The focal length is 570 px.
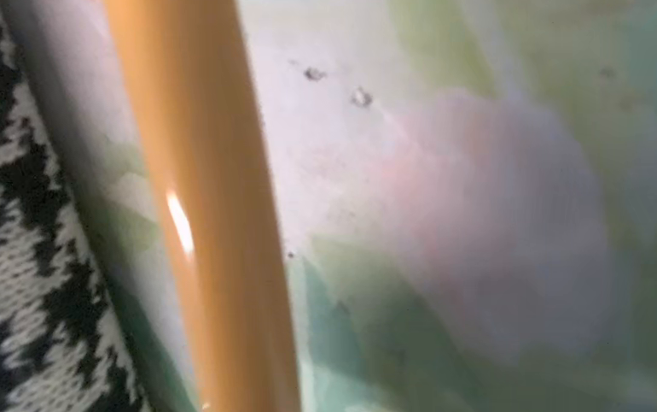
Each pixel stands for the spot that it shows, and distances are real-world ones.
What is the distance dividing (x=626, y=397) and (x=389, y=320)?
0.110ft

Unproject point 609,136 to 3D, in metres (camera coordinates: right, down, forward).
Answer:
(0.032, -0.008, 0.072)

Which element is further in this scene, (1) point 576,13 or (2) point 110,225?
(2) point 110,225

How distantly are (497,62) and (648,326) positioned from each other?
0.118 ft

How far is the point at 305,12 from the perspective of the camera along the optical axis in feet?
0.27

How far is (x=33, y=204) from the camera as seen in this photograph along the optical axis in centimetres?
11.5

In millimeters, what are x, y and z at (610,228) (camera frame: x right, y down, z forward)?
(34, 2, 77)

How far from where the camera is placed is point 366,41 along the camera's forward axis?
81mm

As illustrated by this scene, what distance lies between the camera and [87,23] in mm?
106

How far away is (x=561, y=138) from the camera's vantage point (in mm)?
74

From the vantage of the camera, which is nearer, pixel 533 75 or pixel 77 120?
pixel 533 75

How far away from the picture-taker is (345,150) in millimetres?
90

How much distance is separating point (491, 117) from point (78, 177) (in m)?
0.10

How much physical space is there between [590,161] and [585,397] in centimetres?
3.3

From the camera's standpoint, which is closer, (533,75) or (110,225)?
(533,75)

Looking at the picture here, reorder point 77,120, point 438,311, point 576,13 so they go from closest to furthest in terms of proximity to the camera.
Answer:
point 576,13 → point 438,311 → point 77,120

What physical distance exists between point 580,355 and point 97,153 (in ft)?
0.32

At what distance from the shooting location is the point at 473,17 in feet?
0.24

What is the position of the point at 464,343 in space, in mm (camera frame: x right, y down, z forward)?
(20, 19, 95)

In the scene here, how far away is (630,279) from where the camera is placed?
0.08 m

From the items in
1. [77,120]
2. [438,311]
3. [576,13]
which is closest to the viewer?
[576,13]

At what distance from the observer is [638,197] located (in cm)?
7.3
